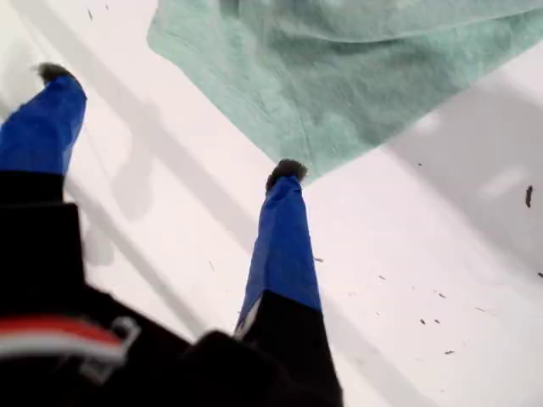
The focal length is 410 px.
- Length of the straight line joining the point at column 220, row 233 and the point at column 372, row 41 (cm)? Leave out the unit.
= 19.4
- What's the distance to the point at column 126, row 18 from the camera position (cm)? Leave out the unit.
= 27.6
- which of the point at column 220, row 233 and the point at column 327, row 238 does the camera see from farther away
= point at column 220, row 233
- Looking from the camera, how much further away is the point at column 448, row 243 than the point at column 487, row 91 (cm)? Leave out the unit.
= 4.6
